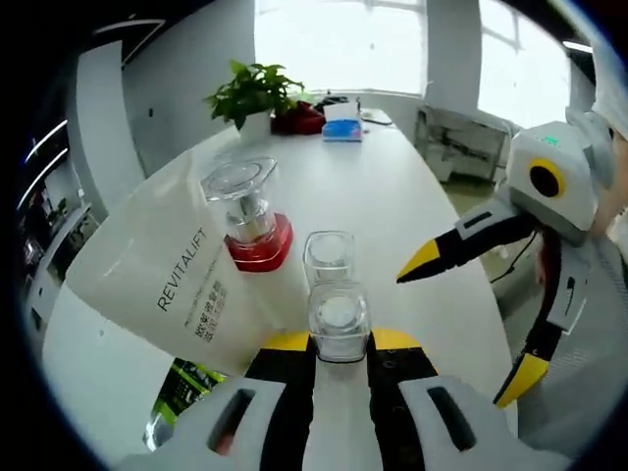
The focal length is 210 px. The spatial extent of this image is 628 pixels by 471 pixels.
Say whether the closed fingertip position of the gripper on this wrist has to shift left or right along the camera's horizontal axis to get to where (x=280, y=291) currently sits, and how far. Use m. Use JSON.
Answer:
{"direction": "left", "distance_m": 0.029}

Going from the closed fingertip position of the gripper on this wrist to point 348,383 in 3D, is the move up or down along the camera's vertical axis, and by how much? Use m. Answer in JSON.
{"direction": "down", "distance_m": 0.076}

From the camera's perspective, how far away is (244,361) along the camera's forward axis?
79mm

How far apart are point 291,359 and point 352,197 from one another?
32.8 cm

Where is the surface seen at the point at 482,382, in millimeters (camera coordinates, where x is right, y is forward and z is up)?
(149, 133, -141)

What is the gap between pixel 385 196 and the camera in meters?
0.373

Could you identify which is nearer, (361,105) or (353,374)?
(353,374)

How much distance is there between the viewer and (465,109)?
59.03 inches

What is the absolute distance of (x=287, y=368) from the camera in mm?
71

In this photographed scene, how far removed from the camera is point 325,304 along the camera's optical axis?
9.1 cm

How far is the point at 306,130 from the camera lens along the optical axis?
0.728 meters

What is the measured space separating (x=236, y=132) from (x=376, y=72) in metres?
1.504

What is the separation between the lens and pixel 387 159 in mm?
514

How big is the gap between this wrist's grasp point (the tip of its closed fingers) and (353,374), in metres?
0.082

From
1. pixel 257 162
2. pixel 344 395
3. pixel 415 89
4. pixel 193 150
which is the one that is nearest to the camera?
pixel 257 162

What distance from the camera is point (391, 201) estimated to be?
0.362m

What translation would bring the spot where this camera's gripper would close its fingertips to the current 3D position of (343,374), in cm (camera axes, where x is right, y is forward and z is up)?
(1.1, 3.8, -7.0)

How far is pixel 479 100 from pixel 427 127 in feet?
2.747

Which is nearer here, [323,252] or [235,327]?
[235,327]

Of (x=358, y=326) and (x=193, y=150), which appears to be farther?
(x=193, y=150)

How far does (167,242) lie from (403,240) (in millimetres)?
282

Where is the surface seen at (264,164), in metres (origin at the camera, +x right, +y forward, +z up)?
(-0.035, 0.094, 0.039)

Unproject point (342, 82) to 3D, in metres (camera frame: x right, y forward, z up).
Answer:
(0.081, 1.606, 1.563)

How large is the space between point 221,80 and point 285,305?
2482 mm

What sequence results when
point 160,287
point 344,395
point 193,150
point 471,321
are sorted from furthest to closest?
1. point 193,150
2. point 471,321
3. point 344,395
4. point 160,287

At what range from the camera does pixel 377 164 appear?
19.30 inches

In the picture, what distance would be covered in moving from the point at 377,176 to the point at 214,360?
0.448 m
